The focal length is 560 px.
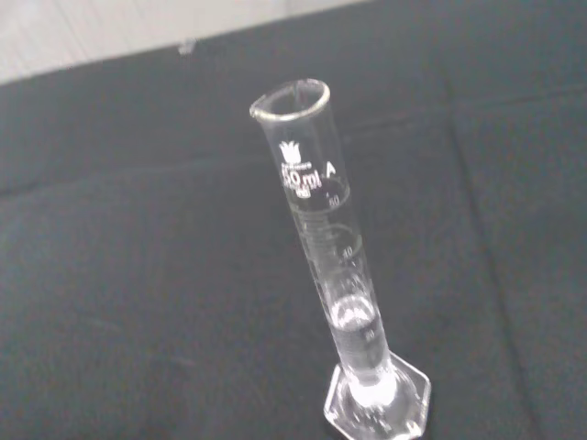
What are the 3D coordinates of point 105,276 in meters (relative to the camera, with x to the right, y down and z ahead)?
(-0.160, 0.047, 0.476)

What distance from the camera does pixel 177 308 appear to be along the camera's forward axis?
425 mm

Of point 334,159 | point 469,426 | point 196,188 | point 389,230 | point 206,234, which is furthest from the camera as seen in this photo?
point 196,188

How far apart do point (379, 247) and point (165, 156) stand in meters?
0.288

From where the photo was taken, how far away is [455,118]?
52.3 centimetres

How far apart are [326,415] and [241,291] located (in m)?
0.127

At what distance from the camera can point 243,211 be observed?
1.629 ft

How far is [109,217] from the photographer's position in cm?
54.2

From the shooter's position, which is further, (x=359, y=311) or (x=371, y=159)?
(x=371, y=159)

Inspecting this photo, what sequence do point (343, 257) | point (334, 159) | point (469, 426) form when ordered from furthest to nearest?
point (469, 426) → point (343, 257) → point (334, 159)

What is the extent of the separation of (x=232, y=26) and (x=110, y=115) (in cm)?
25.2

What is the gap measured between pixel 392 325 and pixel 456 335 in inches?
1.58

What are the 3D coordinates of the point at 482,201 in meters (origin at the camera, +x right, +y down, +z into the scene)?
(0.143, -0.015, 0.431)

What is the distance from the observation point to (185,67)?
776mm

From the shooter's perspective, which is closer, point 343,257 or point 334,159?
point 334,159

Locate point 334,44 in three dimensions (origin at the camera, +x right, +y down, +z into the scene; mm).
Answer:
(49, -225, 714)

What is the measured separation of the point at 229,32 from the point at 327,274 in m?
0.668

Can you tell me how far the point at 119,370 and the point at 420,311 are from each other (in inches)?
8.29

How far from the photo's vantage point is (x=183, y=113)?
0.672 meters

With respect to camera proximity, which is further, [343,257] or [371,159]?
[371,159]

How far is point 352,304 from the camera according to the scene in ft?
0.865

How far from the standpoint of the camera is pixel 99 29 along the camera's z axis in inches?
35.22

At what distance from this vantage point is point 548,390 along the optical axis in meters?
0.306
